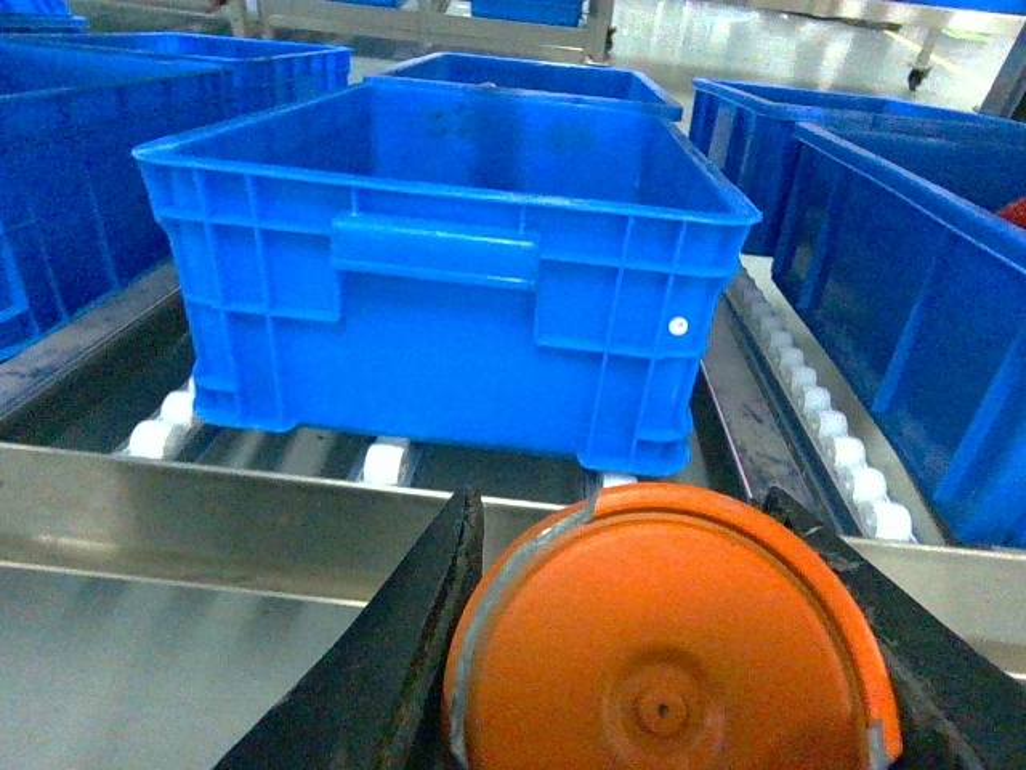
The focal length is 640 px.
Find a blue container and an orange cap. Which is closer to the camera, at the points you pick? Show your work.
Blue container: pixel (414, 260), depth ≈ 31.6 cm
Orange cap: pixel (664, 629), depth ≈ 6.3 cm
Depths: 6.3 < 31.6
Answer: orange cap
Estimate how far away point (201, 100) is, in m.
0.650
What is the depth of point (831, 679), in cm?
6.2
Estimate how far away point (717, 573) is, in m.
0.065
